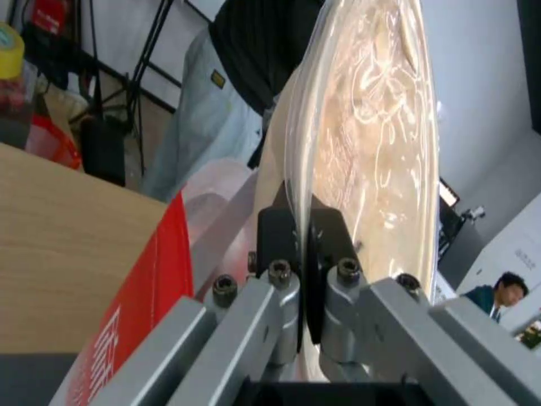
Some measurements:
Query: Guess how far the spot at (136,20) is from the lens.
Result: around 2270 mm
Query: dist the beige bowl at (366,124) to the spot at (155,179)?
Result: around 1150 mm
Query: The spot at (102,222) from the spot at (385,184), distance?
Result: around 460 mm
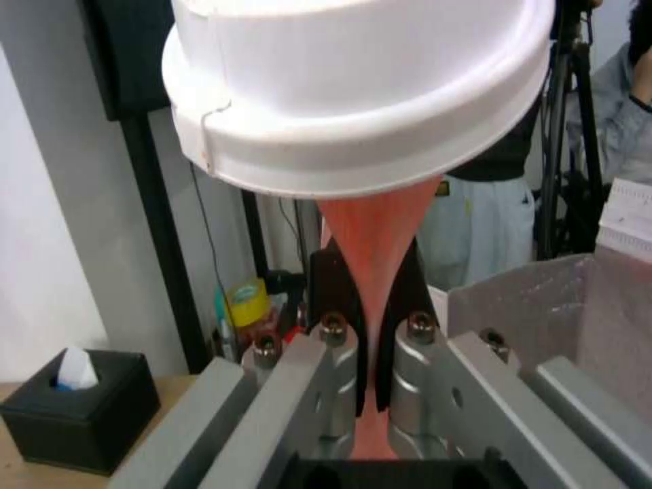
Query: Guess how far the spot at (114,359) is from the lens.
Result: around 606 mm
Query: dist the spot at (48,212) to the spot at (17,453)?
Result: around 336 mm
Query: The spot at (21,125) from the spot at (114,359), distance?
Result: around 347 mm
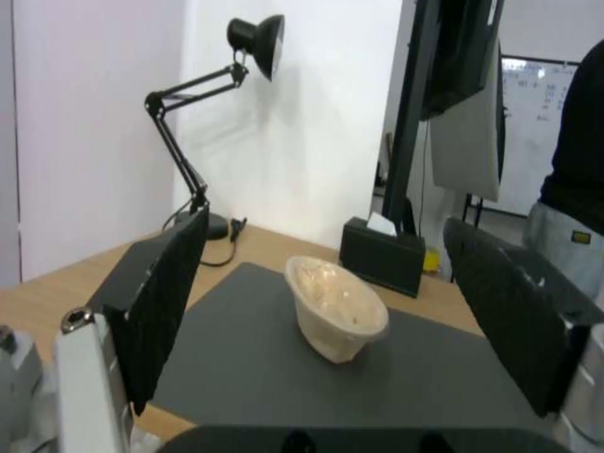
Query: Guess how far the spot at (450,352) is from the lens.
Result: around 542 mm
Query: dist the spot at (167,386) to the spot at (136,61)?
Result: around 750 mm
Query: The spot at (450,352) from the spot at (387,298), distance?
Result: around 175 mm
